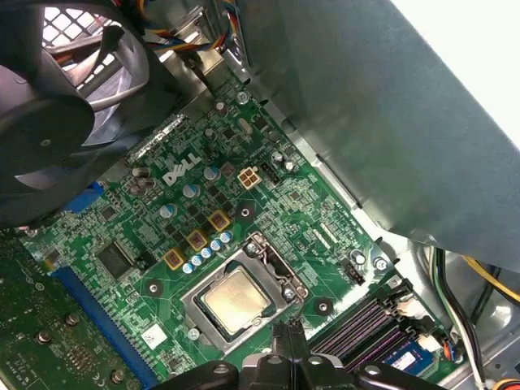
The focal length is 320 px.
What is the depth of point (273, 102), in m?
0.208
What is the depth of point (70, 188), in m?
0.147
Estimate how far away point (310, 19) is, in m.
0.087
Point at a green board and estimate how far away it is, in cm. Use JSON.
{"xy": [78, 359], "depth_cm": 16.5}
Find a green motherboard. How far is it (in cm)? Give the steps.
Position in the image: (212, 184)
Edge pixels: (121, 331), (316, 172)
Size in pixels = √((316 - 121)² + (331 - 172)²) = 252 px
Actual size ≈ 16.0 cm
Depth = focal length × actual size / size in pixels = 320 × 16.0 / 252 = 20.3 cm
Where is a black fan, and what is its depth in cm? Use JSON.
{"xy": [62, 136], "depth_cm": 10.7}
